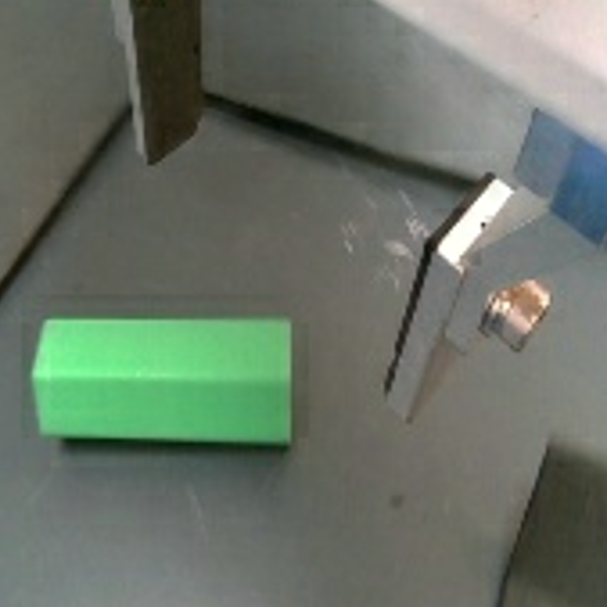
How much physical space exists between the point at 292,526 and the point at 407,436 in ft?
0.19

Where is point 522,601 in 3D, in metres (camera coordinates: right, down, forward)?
(0.076, 0.078, 0.199)

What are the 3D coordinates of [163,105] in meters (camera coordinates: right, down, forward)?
(-0.035, -0.037, 0.138)

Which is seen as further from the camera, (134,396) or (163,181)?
(163,181)

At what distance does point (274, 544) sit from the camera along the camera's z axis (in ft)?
0.70

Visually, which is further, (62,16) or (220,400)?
(62,16)

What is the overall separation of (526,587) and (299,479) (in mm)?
86

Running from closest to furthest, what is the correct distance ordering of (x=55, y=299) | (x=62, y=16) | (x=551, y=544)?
(x=551, y=544), (x=55, y=299), (x=62, y=16)

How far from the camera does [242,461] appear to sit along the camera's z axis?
23.0 cm

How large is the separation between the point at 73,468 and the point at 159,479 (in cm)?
3.8

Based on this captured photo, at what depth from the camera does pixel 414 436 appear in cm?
23.8

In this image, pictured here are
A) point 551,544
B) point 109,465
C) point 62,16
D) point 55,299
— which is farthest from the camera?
point 62,16

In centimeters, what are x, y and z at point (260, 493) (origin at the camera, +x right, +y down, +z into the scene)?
(-1.8, 5.8, 22.3)

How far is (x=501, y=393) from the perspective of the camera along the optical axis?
24.9 cm

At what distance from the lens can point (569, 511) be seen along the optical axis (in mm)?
196

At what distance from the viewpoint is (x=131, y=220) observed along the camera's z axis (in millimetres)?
297

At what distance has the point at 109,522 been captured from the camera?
214mm

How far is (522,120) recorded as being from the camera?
0.961 feet

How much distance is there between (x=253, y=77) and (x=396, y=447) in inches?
7.25

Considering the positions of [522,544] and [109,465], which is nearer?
[522,544]

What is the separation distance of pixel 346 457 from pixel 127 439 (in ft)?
0.30

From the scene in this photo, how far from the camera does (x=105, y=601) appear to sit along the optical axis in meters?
0.20

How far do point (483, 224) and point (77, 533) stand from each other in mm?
177
